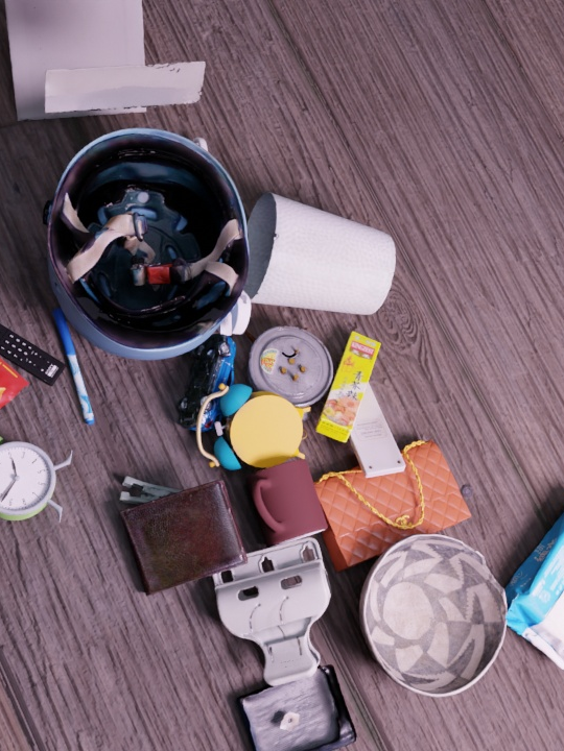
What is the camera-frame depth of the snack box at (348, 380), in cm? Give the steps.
Edges: (366, 336), (330, 438)
Real size parallel to the image plane ~ 13.2 cm
Apparent size = sqrt((366 - 330)**2 + (438 - 336)**2) = 108 px
Focal length ~ 960 px
Depth = focal length * real size / apparent size = 960 * 13.2 / 108 = 117.3 cm
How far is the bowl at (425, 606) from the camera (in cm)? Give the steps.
Edges: (433, 534), (433, 696)
Real size parallel to the image plane ~ 18.6 cm
Apparent size = 696 - 534 = 162 px
Depth = focal length * real size / apparent size = 960 * 18.6 / 162 = 110.2 cm
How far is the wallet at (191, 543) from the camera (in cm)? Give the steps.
Edges: (134, 552), (235, 519)
Real size parallel to the image plane ~ 11.6 cm
Apparent size = sqrt((235 - 134)**2 + (552 - 519)**2) = 106 px
Depth = focal length * real size / apparent size = 960 * 11.6 / 106 = 105.1 cm
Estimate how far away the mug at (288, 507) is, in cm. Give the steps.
Edges: (274, 465), (298, 538)
Real size parallel to the image plane ~ 8.7 cm
Apparent size = sqrt((298 - 274)**2 + (538 - 465)**2) = 77 px
Depth = focal length * real size / apparent size = 960 * 8.7 / 77 = 108.5 cm
